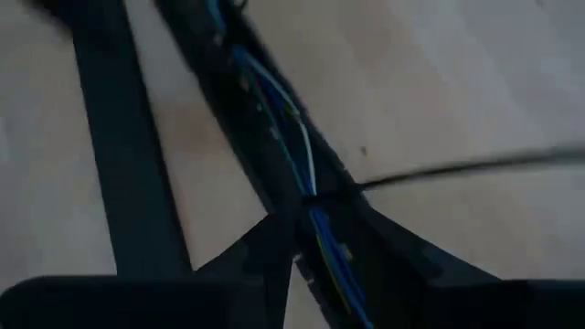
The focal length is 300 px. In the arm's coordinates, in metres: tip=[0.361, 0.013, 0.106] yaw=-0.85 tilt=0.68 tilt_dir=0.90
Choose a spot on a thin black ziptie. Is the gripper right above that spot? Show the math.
Thin black ziptie: pixel (458, 168)
Going straight down, the gripper lands at: (332, 237)
Gap right in the picture: about 0.093 m
Gap up in the picture: about 0.048 m
Picture right, in the arm's axes = (cos(yaw), sin(yaw)) = (cos(-0.85), sin(-0.85)) = (0.660, -0.751)
Picture up, in the arm's axes = (-sin(yaw), cos(yaw)) = (0.751, 0.660)
Move = gap right * picture right + gap up * picture up = 0.093 * (0.660, -0.751) + 0.048 * (0.751, 0.660) = (0.097, -0.038) m
Goal = tip + move = (0.361, 0.013) + (0.097, -0.038) = (0.458, -0.025) m
Length of the move = sqrt(0.097^2 + (-0.038)^2) = 0.104 m
Lined up (within 0.02 m)? 0.104 >= 0.02, so no
